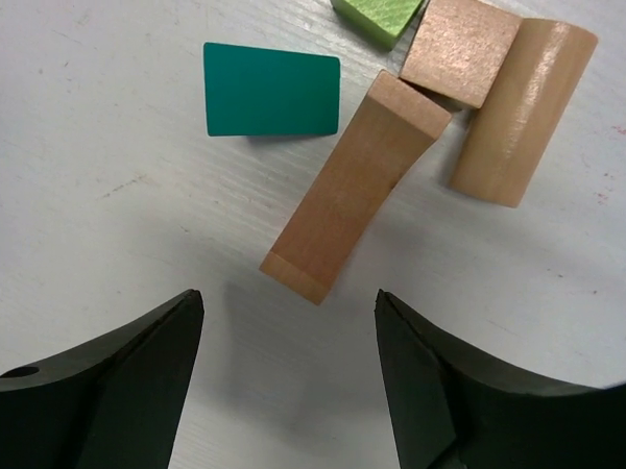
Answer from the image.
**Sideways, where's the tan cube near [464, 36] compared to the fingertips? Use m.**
That's 0.049m right.

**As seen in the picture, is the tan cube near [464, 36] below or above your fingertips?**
The tan cube near [464, 36] appears above the fingertips in the picture.

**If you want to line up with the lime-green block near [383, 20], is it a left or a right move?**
Right, as far as I can tell.

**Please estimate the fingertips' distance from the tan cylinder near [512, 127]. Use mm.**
91mm from the fingertips.

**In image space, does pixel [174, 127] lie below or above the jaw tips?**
Pixel [174, 127] appears above the jaw tips in the image.

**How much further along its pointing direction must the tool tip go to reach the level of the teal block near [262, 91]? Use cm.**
Approximately 4.4cm.

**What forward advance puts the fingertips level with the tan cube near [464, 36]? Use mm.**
Around 34mm forward.

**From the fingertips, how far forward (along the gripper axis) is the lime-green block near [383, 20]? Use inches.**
1.5in from the fingertips.

